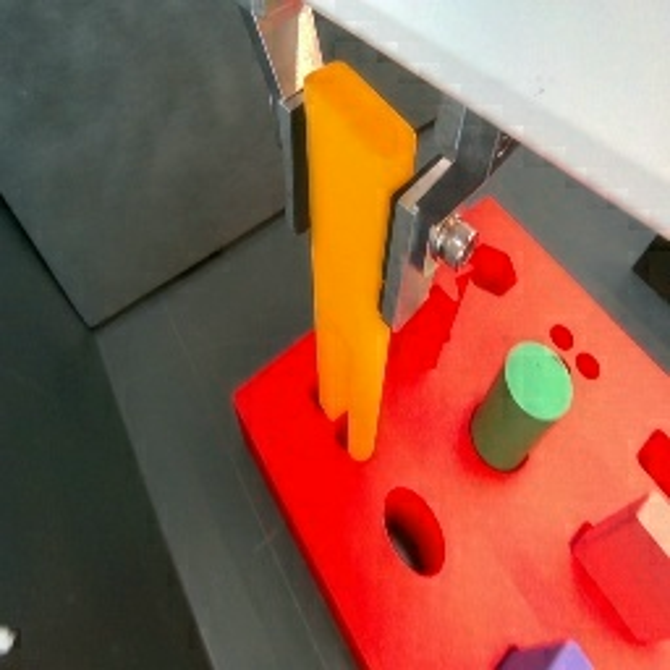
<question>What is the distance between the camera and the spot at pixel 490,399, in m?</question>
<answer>0.212 m.</answer>
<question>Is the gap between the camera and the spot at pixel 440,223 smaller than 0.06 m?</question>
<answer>No.</answer>
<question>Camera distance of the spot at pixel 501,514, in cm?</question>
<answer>21.9 cm.</answer>
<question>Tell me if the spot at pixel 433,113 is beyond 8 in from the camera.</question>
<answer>Yes.</answer>
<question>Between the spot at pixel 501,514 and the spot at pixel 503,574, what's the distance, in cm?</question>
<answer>2.3 cm.</answer>
